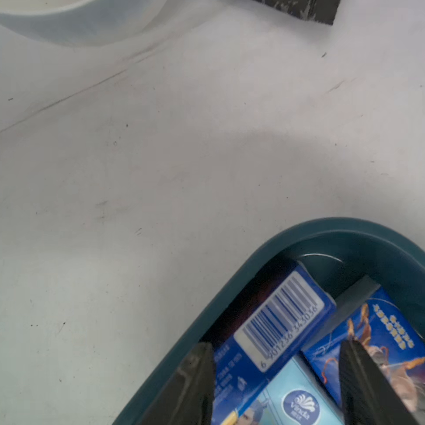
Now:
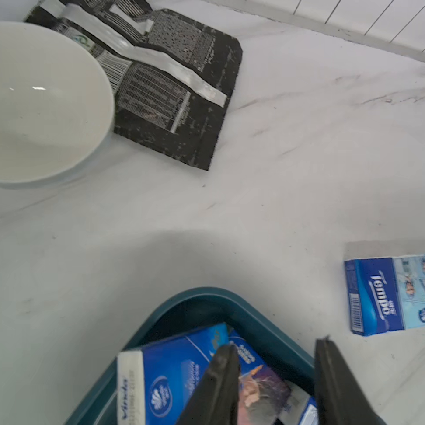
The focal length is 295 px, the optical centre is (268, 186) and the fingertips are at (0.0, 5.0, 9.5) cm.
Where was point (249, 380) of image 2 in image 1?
[402, 376]
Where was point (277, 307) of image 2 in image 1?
out of view
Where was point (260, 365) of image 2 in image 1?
[421, 357]
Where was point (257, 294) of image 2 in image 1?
[410, 231]
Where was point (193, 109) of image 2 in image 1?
out of view
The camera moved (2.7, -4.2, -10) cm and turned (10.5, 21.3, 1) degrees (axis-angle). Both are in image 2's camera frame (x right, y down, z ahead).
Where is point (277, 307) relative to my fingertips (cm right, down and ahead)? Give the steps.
Match in image 1: out of view, so can't triangulate
Depth by eye ≈ 29.9 cm
Right of the camera ≈ 0.9 cm
Down from the camera ≈ 11.4 cm
From the fingertips = (right, down, depth) - fingertips = (0.9, 11.4, 29.9) - (0.0, 5.0, 9.5) = (0.9, 6.4, 20.4) cm
Between the fingers? no
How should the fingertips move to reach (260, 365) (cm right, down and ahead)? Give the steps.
Match in image 1: (421, 357)
Lens distortion: small
Without the rotation = (421, 357) rotated by (-10.5, -21.3, -1) degrees = (313, 410)
Parallax in x = 313 - 260 = 53 px
Pixels from centre = 313 - 268 = 45 px
Depth = (focal length · move right - pixels from centre · move ahead) / parallax = (295 · 2.7 - 45 · (-10)) / 53 = (796.5 - (-450)) / 53 = 1246.5 / 53 = 23.5 cm
Right of the camera ≈ -0.7 cm
Down from the camera ≈ 13.3 cm
From the fingertips = (right, down, depth) - fingertips = (-0.7, 13.3, 23.5) - (0.0, 5.0, 9.5) = (-0.7, 8.3, 14.0) cm
Between the fingers? no
